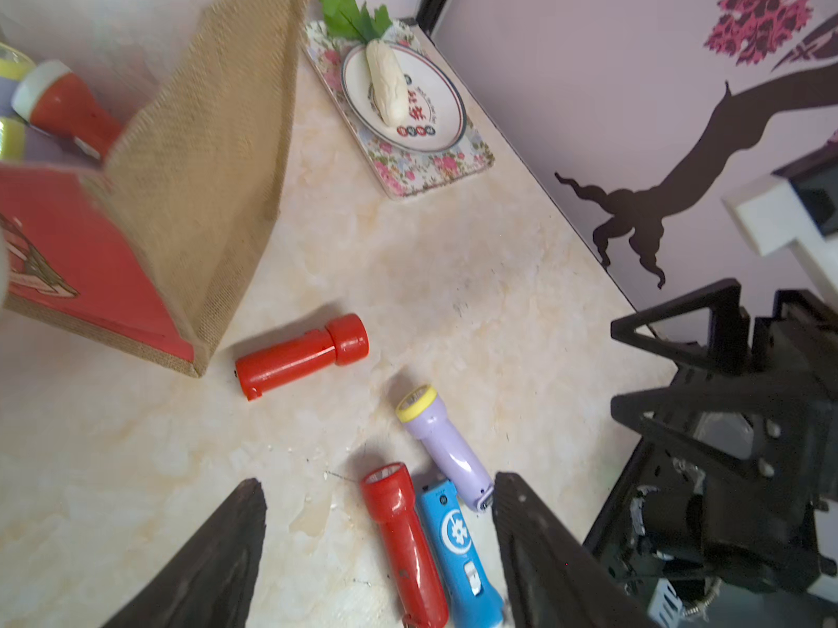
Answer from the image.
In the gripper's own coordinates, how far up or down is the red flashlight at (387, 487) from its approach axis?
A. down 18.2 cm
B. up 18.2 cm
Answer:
A. down 18.2 cm
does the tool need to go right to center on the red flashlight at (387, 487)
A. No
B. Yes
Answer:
B. Yes
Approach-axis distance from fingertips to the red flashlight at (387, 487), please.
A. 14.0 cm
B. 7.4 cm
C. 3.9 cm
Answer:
A. 14.0 cm
